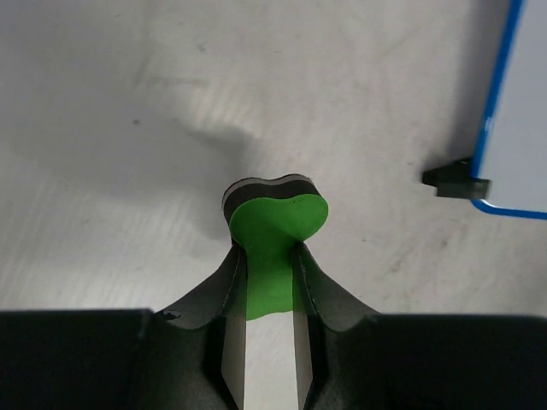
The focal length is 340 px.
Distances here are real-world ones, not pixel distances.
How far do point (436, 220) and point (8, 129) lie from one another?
26.7cm

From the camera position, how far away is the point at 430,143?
0.730ft

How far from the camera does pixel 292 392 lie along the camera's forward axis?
0.286 metres

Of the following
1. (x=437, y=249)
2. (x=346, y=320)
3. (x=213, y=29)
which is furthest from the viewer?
(x=437, y=249)

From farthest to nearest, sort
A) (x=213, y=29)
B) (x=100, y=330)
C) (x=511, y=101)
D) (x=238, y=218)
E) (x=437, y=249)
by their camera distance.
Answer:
(x=437, y=249) > (x=511, y=101) > (x=213, y=29) > (x=238, y=218) > (x=100, y=330)

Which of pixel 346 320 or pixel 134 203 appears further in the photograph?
pixel 134 203

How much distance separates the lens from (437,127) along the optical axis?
219 millimetres

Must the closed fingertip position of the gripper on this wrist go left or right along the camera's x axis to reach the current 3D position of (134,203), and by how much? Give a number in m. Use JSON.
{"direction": "left", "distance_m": 0.066}

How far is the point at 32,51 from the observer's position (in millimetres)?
122

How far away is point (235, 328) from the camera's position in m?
0.081

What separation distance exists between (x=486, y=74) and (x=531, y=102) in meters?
0.037

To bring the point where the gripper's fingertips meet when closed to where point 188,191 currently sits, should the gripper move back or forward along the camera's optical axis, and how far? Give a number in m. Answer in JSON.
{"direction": "forward", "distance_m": 0.021}

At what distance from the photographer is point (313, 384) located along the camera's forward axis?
0.064 m

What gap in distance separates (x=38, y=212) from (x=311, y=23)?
0.151 m

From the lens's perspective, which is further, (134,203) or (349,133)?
(349,133)

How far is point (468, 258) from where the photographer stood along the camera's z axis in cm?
30.4

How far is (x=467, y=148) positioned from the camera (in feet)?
0.782

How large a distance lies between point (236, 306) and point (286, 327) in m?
0.177

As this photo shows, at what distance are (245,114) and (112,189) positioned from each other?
0.072 metres

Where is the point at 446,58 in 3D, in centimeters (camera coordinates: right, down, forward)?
(10.2, -9.0, 19.7)

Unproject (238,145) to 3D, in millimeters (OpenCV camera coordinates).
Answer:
(-19, -33, 170)

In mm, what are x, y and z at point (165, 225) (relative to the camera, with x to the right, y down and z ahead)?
(-57, 8, 173)

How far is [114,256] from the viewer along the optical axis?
169mm

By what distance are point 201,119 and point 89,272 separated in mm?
95

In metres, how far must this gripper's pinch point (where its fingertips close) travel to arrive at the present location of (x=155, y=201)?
0.064

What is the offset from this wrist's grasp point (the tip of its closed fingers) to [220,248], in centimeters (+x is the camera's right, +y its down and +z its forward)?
(-3.0, 0.5, 4.3)

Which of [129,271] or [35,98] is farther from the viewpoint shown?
[129,271]
